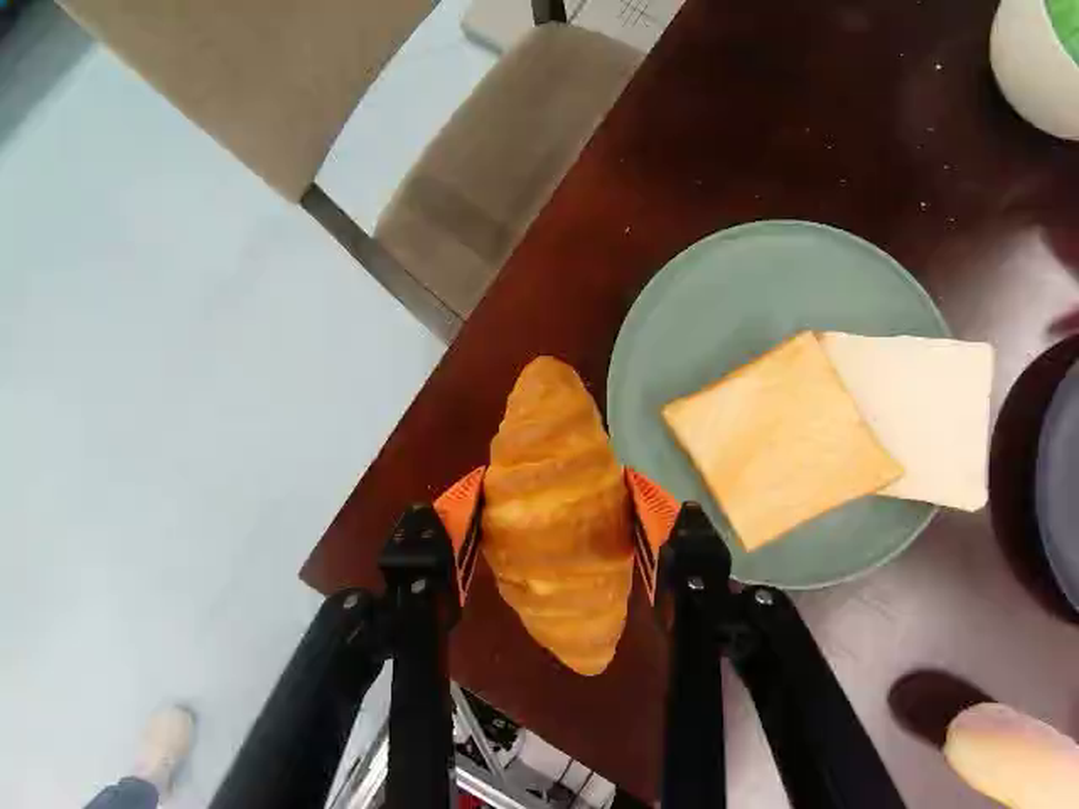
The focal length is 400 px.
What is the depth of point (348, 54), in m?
0.414
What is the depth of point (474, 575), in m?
0.289
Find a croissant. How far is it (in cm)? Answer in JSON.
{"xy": [557, 513], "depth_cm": 15.2}
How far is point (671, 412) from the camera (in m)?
0.279
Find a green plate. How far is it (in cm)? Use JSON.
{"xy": [759, 282], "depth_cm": 29.4}
